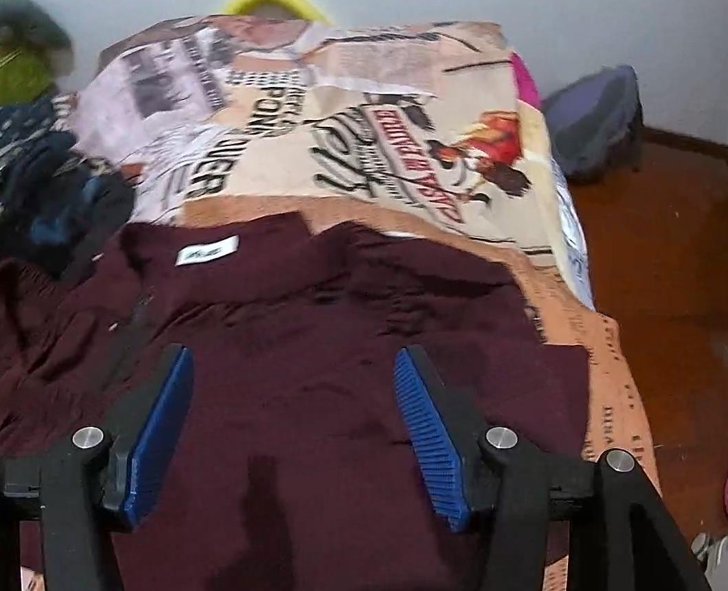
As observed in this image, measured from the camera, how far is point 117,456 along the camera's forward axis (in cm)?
6.6

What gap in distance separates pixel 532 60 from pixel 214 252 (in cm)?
143.2

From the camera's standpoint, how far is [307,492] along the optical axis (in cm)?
20.4

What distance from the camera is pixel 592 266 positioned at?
1046 mm

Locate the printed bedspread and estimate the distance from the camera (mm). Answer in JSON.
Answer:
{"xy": [337, 137], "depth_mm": 490}

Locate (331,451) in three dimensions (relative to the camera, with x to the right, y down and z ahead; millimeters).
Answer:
(-15, 86, 223)

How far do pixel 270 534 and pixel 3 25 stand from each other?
1744 mm

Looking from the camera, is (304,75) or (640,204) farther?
(640,204)

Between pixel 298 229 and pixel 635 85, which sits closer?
pixel 298 229

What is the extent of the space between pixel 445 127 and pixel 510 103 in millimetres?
134

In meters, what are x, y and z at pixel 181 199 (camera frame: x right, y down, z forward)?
(-0.175, -0.091, 0.375)

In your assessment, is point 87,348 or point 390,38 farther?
point 390,38

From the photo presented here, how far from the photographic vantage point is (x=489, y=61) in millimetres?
610

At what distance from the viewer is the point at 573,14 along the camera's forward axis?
3.617ft

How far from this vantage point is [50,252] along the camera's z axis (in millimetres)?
324

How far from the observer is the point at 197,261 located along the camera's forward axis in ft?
1.08

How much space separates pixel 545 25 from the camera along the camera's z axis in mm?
1157

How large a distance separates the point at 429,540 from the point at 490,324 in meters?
0.13
